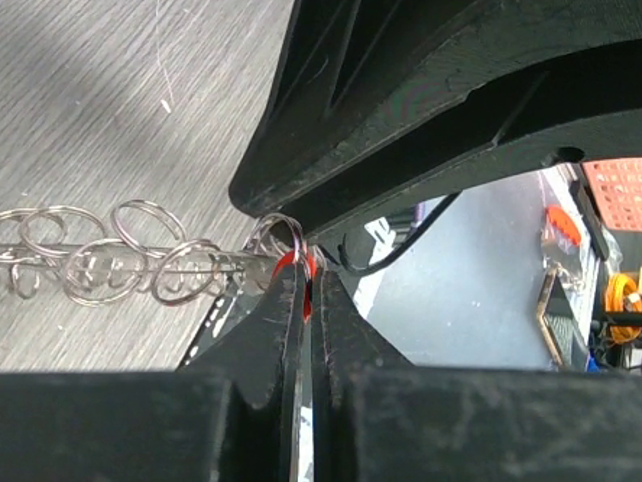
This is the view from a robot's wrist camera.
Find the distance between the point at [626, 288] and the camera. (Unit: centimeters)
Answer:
~372.4 cm
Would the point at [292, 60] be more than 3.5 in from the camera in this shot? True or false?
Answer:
True
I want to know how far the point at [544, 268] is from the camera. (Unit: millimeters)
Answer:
~731 mm
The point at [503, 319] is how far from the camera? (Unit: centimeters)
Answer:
~63.7 cm
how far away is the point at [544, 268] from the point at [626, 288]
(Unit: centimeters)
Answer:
~345.9 cm
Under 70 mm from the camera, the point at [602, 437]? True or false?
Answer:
True
